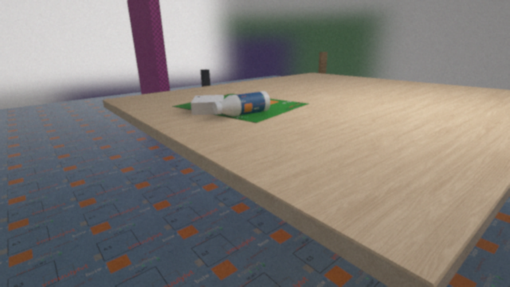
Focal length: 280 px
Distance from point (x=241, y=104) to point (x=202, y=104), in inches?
4.4
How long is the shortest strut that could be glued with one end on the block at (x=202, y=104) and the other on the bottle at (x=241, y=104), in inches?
0.4
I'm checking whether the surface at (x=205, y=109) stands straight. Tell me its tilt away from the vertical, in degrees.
0
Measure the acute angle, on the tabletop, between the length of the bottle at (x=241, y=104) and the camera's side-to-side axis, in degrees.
32
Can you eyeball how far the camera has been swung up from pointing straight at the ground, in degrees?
70
